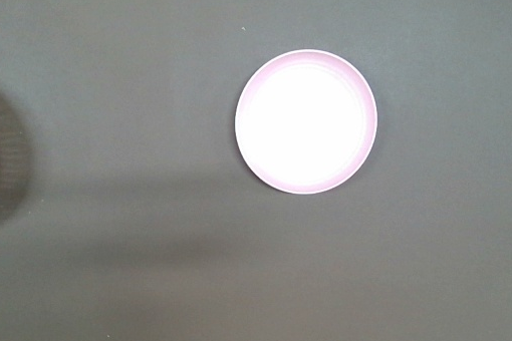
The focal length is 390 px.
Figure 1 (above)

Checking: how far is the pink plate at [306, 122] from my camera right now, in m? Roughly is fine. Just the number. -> 0.56
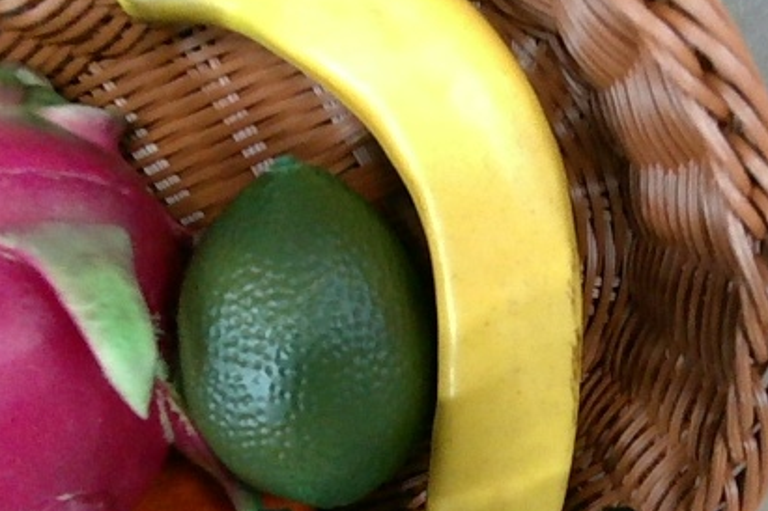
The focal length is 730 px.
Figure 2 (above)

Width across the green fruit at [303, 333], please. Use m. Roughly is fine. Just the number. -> 0.07
